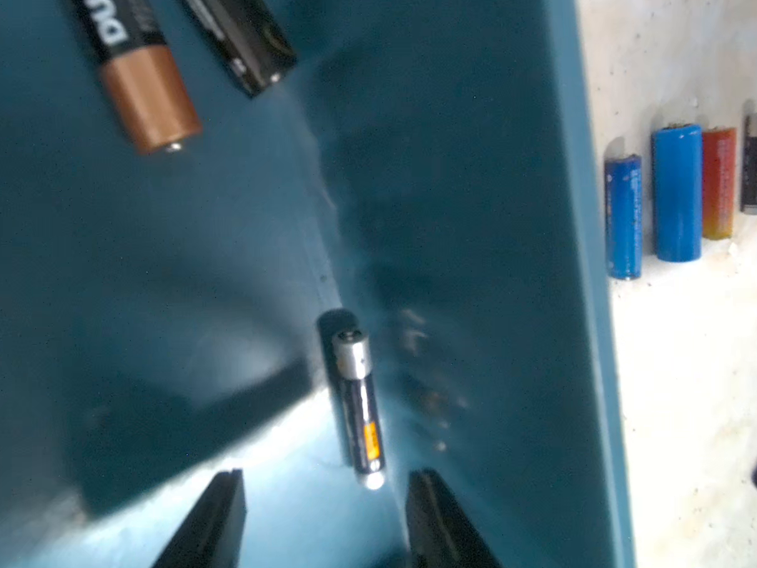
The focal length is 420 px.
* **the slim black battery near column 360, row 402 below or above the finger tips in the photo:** above
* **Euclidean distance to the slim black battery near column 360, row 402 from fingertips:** 2.5cm
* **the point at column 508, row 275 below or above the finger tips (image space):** above
